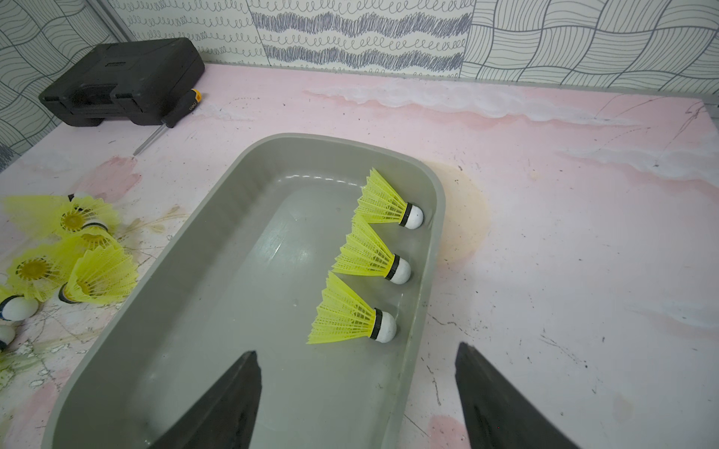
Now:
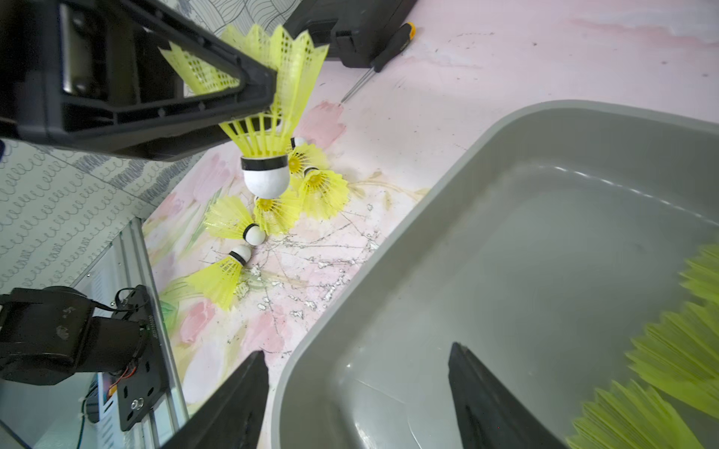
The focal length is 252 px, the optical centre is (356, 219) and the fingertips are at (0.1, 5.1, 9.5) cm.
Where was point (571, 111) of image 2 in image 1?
[285, 139]
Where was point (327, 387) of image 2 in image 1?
[129, 407]
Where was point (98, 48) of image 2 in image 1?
out of view
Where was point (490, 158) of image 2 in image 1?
[248, 174]
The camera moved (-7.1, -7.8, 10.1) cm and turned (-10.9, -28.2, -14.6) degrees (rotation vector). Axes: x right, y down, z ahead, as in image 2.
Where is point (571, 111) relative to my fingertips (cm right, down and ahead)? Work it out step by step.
In image 1: (285, 139)
Lens distortion: small
Without the rotation = (285, 139) rotated by (10.9, 28.2, 14.6) degrees = (442, 81)
Parallax in x = 442 - 571 = -129 px
Pixels from centre = 442 - 356 = 86 px
Depth = (focal length * move right - pixels from centre * move ahead) / parallax = (252 * (-7.1) - 86 * 10.1) / (-129) = (-1789.2 - 868.6) / (-129) = -2657.8 / (-129) = 20.6 cm
Right of the camera ≈ 17.7 cm
Down from the camera ≈ -8.3 cm
Offset = (right, down, depth) - fingertips = (17.7, -8.3, 20.6) - (0.1, 5.1, 9.5) = (17.6, -13.4, 11.1) cm
Between the fingers? no
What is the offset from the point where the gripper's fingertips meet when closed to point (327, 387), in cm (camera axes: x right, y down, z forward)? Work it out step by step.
In image 1: (129, 407)
Lens distortion: small
Without the rotation = (129, 407) rotated by (10.9, 28.2, 14.6) degrees = (282, 277)
Parallax in y = 277 - 387 = -110 px
Pixels from centre = 277 - 219 = 58 px
Depth = (focal length * move down - pixels from centre * move ahead) / parallax = (252 * (-7.8) - 58 * 10.1) / (-110) = (-1965.6 - 585.8) / (-110) = -2551.4 / (-110) = 23.2 cm
Right of the camera ≈ -2.6 cm
Down from the camera ≈ 14.4 cm
Offset = (right, down, depth) - fingertips = (-2.6, 14.4, 23.2) - (0.1, 5.1, 9.5) = (-2.7, 9.3, 13.7) cm
Between the fingers? no
